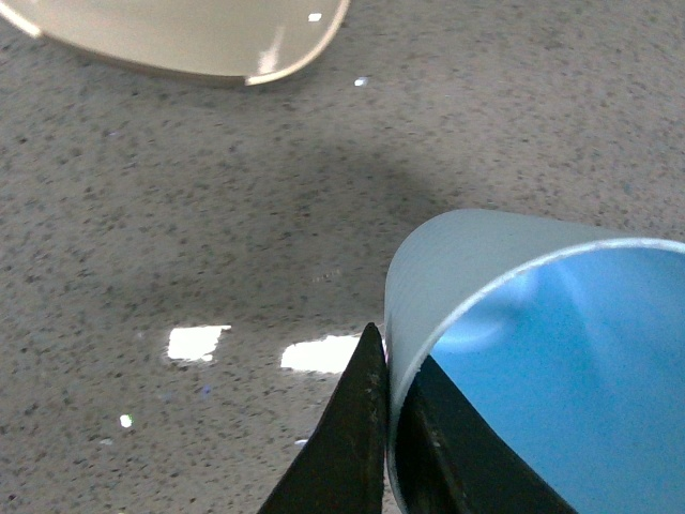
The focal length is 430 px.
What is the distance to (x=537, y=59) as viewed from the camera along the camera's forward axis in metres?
0.209

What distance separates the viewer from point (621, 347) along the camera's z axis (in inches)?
4.84

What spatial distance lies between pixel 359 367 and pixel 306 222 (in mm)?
113

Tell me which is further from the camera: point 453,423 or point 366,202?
point 366,202

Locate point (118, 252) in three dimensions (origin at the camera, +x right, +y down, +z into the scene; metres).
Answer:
(-0.089, -0.004, 0.169)

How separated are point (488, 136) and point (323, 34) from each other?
9.3cm

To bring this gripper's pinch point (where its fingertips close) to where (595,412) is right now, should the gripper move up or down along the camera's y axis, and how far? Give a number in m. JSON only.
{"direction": "down", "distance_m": 0.025}

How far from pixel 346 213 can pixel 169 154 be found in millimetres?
77

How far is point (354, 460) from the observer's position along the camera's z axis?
0.202 ft

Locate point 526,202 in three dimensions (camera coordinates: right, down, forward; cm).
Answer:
(9.1, -3.0, 21.0)

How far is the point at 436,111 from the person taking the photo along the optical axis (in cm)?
19.8

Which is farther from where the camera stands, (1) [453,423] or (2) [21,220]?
(2) [21,220]

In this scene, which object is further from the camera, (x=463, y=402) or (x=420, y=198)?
(x=420, y=198)

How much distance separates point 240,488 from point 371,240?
4.85 inches

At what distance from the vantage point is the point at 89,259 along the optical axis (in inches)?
6.59

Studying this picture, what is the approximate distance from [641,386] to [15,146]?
0.224 meters

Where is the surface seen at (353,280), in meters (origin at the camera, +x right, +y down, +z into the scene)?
(0.005, 0.007, 0.192)

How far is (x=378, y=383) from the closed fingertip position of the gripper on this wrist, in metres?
0.025

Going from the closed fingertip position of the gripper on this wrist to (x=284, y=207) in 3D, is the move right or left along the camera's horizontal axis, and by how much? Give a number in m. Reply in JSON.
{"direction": "left", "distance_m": 0.035}

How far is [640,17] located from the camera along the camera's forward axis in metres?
0.222

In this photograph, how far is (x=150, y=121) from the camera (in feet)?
0.559

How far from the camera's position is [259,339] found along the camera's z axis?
0.603 feet

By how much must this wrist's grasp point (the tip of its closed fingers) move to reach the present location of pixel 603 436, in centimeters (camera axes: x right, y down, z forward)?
(6.2, 3.0, 1.6)

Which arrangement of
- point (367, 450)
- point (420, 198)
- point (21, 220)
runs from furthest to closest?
point (420, 198) → point (21, 220) → point (367, 450)

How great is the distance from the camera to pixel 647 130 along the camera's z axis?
22.3 centimetres

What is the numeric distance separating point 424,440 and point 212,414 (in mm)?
137

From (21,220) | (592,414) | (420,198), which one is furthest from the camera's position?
(420,198)
